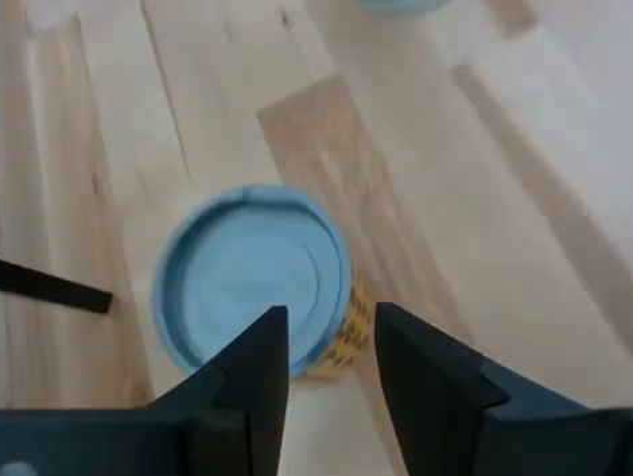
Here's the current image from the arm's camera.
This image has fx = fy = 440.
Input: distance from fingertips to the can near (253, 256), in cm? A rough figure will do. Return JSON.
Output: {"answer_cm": 3}
